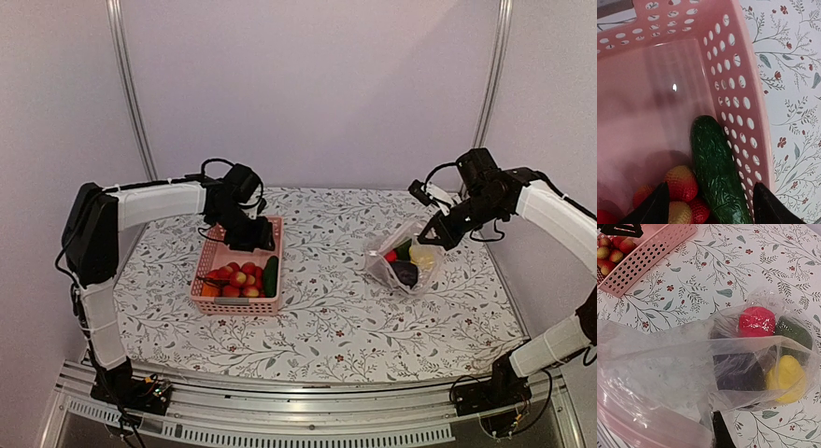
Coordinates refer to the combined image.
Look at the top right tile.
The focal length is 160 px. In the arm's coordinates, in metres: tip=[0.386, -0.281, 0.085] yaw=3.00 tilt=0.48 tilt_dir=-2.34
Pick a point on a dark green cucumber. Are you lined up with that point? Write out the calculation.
Dark green cucumber: at (714, 172)
Going straight down, the gripper lands at: (694, 160)
Gap right in the picture ≈ 0.015 m
Gap up in the picture ≈ -0.008 m
Picture right, in the arm's axes = (cos(yaw), sin(yaw)) = (cos(3.00), sin(3.00)) = (-0.990, 0.141)
Picture up, in the arm's axes = (-sin(yaw), cos(yaw)) = (-0.141, -0.990)
Move = gap right × picture right + gap up × picture up = 0.015 × (-0.990, 0.141) + (-0.008) × (-0.141, -0.990) = (-0.014, 0.010) m
Goal = tip + move = (0.386, -0.281) + (-0.014, 0.010) = (0.372, -0.271) m
Distance to move = √((-0.014)² + 0.010²) = 0.017 m
Lined up (within 0.02 m)? 0.017 < 0.02, so yes
